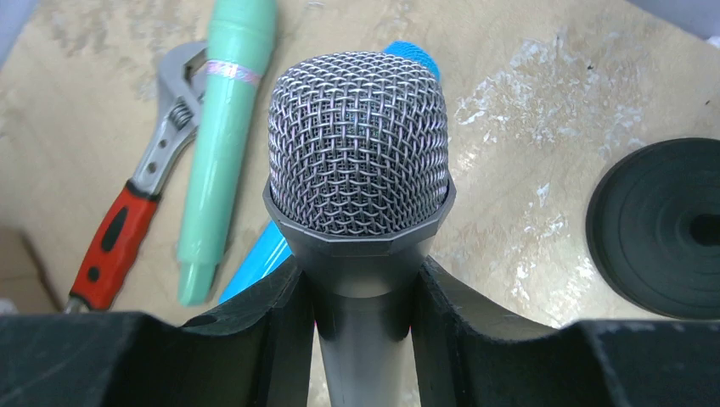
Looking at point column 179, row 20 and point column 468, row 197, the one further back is point column 179, row 20.
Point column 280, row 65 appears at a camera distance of 27.5 cm.
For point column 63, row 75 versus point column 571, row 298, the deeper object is point column 63, row 75.
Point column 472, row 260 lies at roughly 24.6 cm from the camera.
